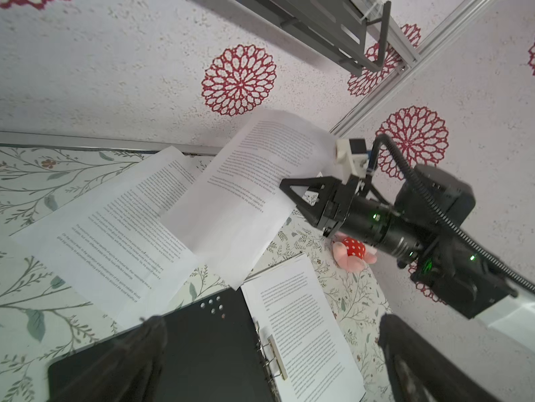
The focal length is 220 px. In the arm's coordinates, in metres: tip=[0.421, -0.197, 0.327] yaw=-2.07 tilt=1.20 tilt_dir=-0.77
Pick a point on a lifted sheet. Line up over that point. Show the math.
Lifted sheet: pixel (245, 181)
Going straight down, the gripper lands at: (141, 367)
Error right in the image: about 0.045 m
Error up in the image: about 0.206 m
Image right, in the arm's axes = (cos(yaw), sin(yaw)) = (cos(-2.07), sin(-2.07)) = (-0.479, -0.878)
Image up, in the arm's axes = (-sin(yaw), cos(yaw)) = (0.878, -0.479)
Move = error right * image right + error up * image up = 0.045 * (-0.479, -0.878) + 0.206 * (0.878, -0.479) = (0.159, -0.138) m
New position = tip + move = (0.421, -0.197) + (0.159, -0.138) = (0.580, -0.335) m
Length of the move = sqrt(0.159^2 + (-0.138)^2) = 0.211 m
Lined up before moving (within 0.02 m)? 0.211 >= 0.02, so no
